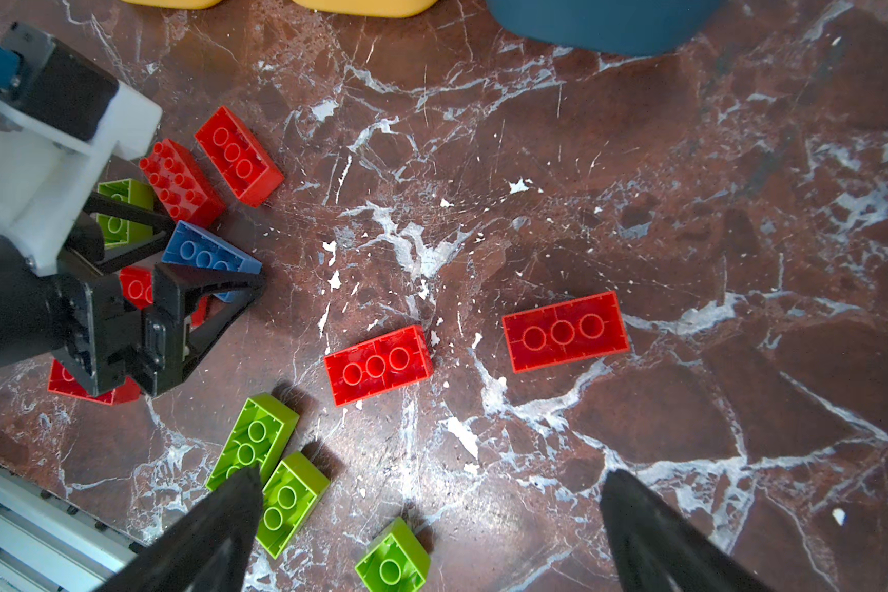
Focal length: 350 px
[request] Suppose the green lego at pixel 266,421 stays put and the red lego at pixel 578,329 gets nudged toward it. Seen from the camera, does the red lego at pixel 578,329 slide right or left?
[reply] left
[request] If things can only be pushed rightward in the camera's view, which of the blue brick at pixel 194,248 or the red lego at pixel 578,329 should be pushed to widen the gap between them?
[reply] the red lego
